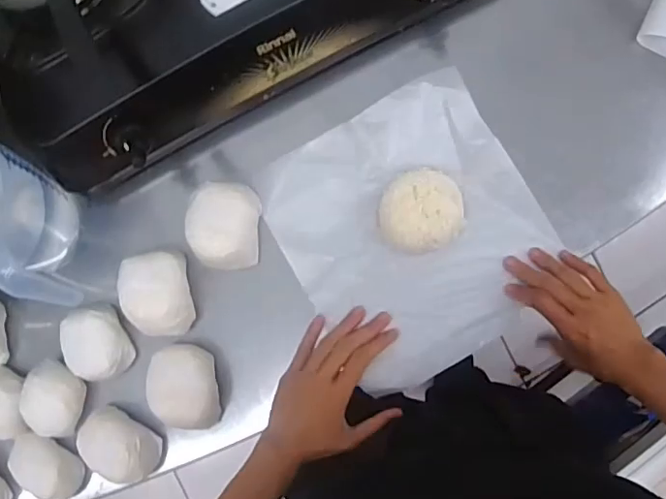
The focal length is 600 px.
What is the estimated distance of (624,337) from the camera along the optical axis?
492 mm

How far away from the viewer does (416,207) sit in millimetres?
556

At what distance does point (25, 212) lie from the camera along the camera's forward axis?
0.545m

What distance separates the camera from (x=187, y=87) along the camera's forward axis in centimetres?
54.1

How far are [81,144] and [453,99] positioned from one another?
37.7cm

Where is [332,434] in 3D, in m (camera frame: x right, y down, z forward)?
(0.000, 0.174, 0.540)

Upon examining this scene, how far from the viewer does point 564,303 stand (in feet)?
1.700

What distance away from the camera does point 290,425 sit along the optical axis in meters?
0.539

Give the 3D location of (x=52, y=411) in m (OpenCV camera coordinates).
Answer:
(-0.300, 0.184, 0.580)

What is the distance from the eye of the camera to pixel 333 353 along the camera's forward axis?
57.0 centimetres

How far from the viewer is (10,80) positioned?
1.781 ft

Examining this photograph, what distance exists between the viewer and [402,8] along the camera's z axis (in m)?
0.567

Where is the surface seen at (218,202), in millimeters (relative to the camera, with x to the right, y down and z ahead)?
(-111, -45, 574)

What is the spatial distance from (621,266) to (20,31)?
1345mm
